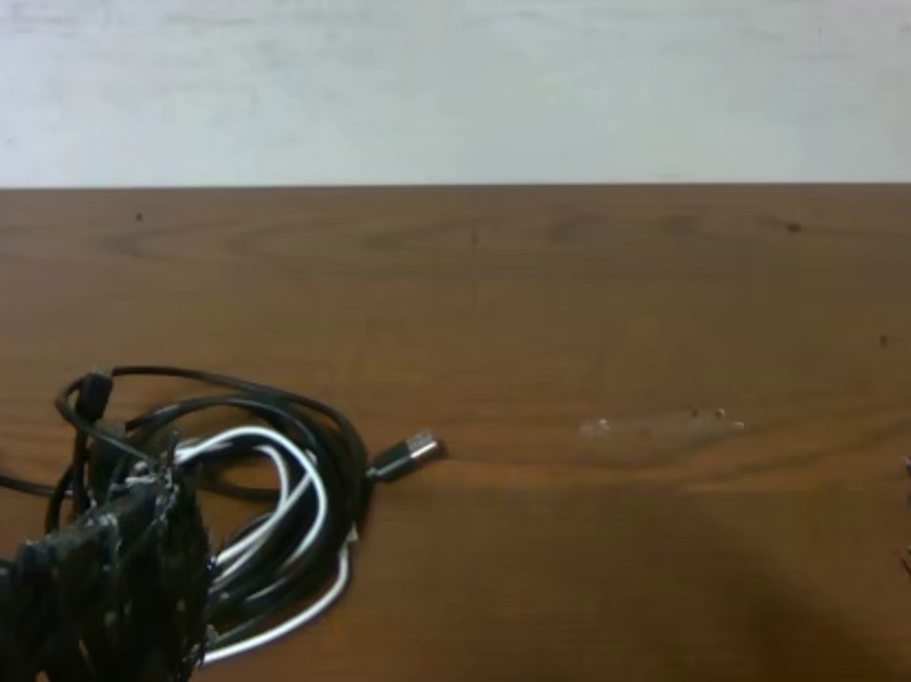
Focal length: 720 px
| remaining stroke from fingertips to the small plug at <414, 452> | 195 millimeters |
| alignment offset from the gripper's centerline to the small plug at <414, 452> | 63 millimeters left; 136 millimeters down |
